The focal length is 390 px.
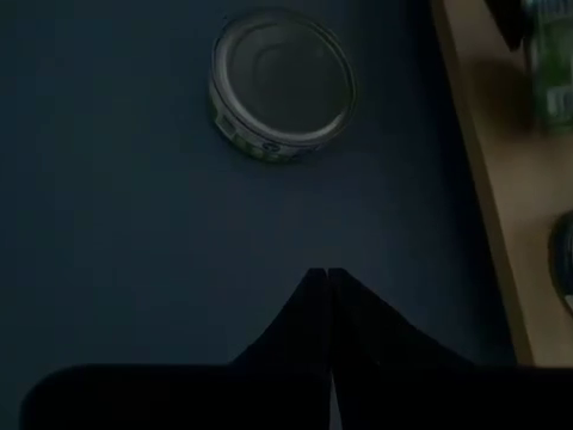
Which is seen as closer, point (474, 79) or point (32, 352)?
point (32, 352)

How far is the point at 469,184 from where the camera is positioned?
28.7 cm

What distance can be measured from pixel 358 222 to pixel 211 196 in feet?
0.31

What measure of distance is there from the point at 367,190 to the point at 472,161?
67 mm

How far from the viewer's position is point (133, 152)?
0.698 ft

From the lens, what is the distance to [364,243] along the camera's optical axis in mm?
246

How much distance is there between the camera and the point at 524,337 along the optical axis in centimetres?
21.6

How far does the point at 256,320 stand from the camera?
0.21 m

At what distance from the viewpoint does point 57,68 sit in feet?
0.69

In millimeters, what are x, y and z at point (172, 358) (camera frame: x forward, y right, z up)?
(194, -57, -72)

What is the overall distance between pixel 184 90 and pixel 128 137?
4.5 cm

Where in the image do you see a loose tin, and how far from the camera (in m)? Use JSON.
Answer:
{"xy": [283, 83], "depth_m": 0.219}

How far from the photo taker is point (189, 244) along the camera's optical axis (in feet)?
0.69

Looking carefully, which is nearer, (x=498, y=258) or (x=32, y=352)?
(x=32, y=352)

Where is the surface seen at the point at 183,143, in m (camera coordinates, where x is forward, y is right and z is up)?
(0.223, -0.059, 0.041)

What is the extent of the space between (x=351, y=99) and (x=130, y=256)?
0.15 meters

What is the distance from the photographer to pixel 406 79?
0.29 metres
